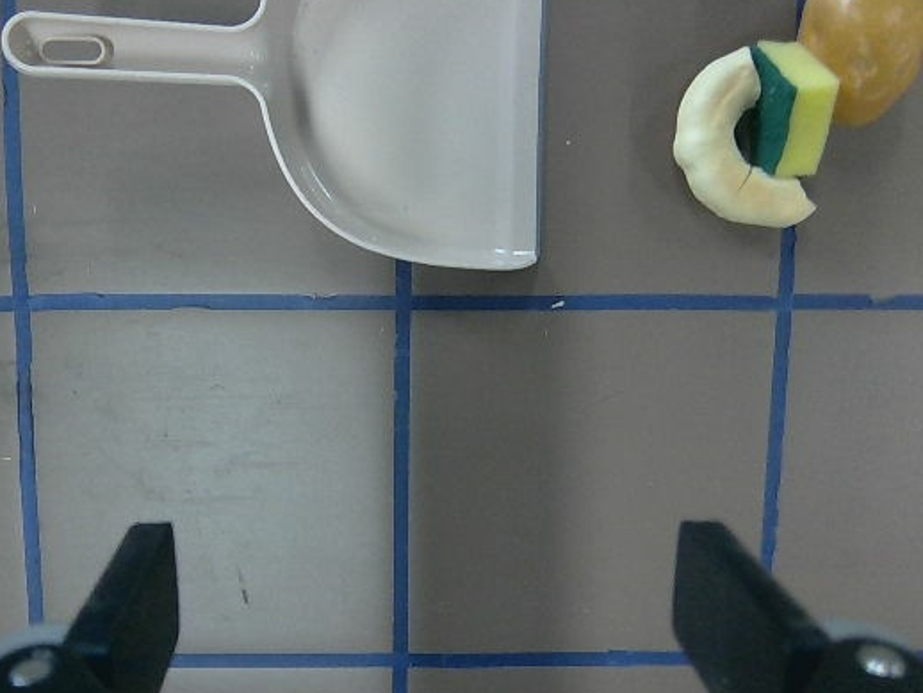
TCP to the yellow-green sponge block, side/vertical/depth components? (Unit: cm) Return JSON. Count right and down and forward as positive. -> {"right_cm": 21.4, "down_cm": -10.7, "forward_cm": 32.2}
